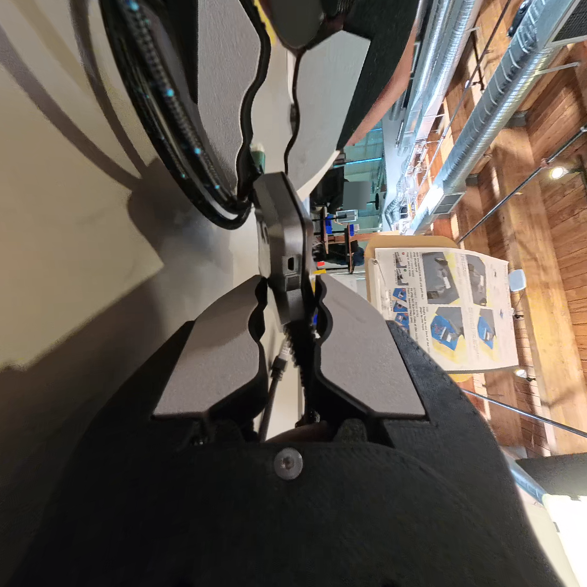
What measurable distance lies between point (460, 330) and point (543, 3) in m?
3.125

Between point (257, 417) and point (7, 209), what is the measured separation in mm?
228

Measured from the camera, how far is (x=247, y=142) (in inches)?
5.13

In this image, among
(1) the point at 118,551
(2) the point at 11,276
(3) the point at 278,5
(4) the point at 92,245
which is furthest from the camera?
(3) the point at 278,5

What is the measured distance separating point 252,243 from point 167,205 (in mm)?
120

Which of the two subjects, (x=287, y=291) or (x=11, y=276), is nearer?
(x=11, y=276)

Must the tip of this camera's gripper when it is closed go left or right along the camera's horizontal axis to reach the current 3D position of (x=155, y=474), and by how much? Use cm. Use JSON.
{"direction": "left", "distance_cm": 2.6}

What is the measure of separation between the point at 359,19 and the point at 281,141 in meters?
0.330

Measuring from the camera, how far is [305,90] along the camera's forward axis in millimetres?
110

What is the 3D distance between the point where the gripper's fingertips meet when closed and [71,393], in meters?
0.104

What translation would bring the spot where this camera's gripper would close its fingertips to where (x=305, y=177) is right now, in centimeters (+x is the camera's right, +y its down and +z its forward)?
(0.7, -5.5, -0.9)

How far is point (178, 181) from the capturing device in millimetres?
105

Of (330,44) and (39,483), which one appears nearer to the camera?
(39,483)

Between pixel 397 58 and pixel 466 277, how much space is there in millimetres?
613

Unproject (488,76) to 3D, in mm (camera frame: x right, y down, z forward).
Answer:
(2844, -3160, 3588)

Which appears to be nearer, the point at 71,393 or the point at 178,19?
the point at 71,393

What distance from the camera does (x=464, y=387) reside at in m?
4.581

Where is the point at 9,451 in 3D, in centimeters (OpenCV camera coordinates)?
(-7.3, 4.0, 6.3)

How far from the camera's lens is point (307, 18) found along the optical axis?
0.108m

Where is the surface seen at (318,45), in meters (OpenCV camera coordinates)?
(0.010, -0.101, 0.100)

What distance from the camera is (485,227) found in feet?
14.274

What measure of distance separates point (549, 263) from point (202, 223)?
417.1 centimetres

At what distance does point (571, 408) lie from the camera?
2.607 meters

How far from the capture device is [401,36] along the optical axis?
96 millimetres

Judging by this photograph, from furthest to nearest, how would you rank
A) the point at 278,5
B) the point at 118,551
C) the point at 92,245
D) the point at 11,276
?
the point at 278,5 → the point at 92,245 → the point at 11,276 → the point at 118,551

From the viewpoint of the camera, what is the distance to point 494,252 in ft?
13.540

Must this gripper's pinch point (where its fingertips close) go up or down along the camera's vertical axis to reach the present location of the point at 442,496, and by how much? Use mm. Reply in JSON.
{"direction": "down", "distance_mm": 46}
